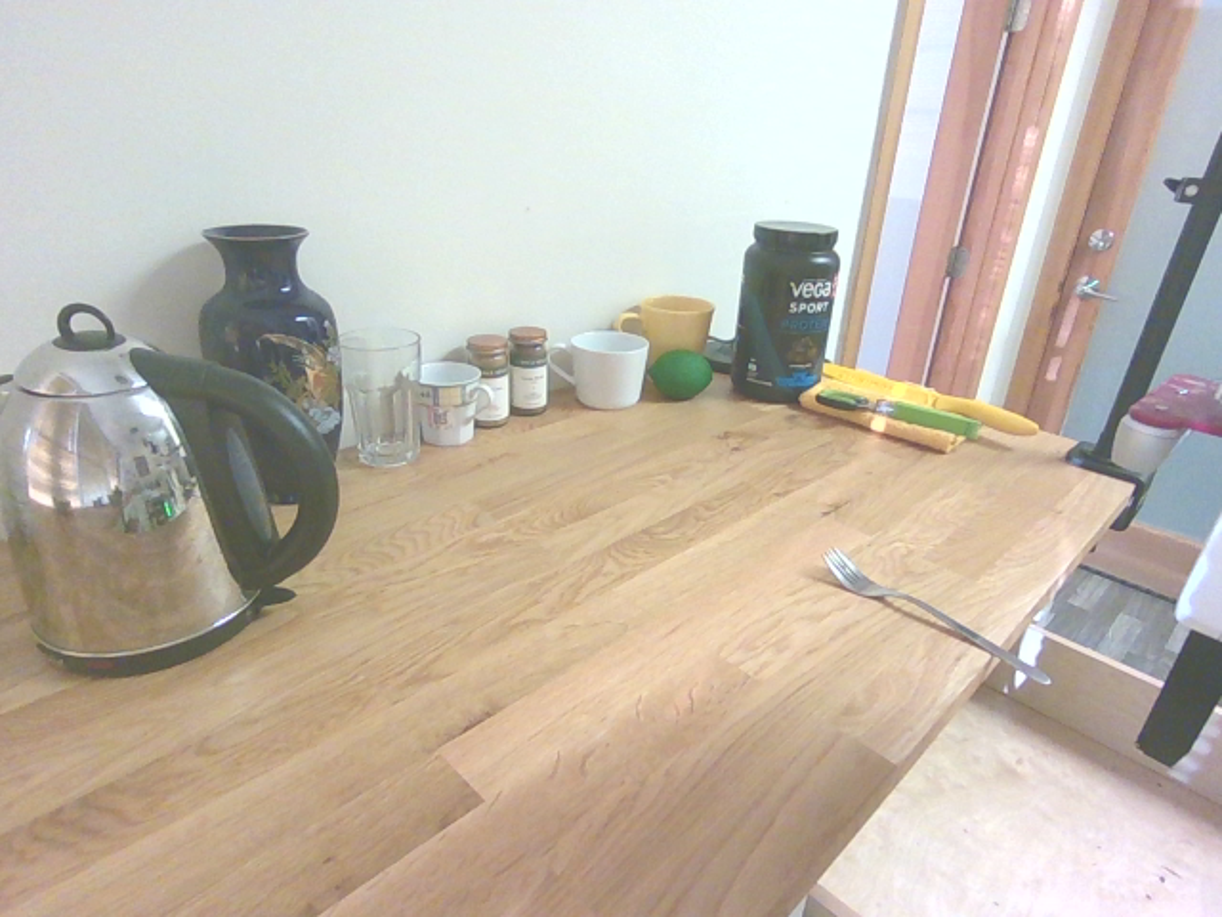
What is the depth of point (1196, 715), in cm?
36.1
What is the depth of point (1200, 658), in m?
0.350
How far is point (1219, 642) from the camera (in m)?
0.340
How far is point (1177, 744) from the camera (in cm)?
37.4
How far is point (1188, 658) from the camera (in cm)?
35.3
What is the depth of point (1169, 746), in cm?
37.7
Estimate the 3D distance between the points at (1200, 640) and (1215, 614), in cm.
5.2
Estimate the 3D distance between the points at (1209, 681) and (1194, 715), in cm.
2.3
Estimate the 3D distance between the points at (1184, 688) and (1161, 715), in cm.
2.2
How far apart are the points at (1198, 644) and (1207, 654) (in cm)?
0.5
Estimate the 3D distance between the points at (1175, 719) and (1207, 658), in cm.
4.3
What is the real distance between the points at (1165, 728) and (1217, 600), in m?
0.109
